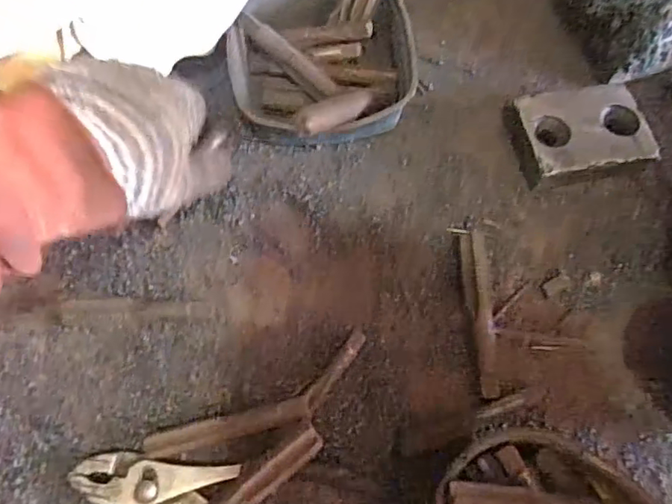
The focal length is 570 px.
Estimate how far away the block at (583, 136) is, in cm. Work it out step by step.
Endpoints: (514, 147), (644, 116)
Real size ≈ 11.3 cm
Size in the image = √((644 - 514)² + (147 - 116)²) = 134 px
Depth = focal length · real size / size in the image = 570 · 11.3 / 134 = 48.1 cm
